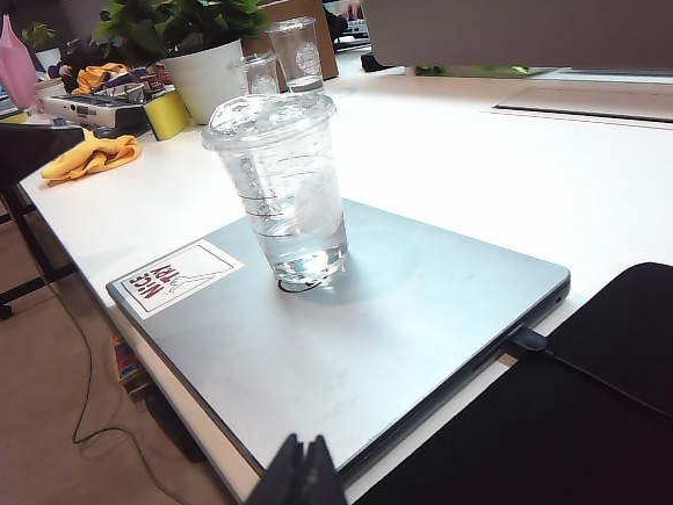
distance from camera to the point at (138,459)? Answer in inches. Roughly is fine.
51 in, roughly.
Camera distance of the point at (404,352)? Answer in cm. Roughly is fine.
31 cm, roughly.
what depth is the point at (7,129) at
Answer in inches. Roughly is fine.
16 in.
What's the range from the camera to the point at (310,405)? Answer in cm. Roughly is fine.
Estimated at 29 cm.
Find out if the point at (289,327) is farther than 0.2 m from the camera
Yep
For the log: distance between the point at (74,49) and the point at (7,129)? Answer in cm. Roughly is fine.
About 148 cm apart.
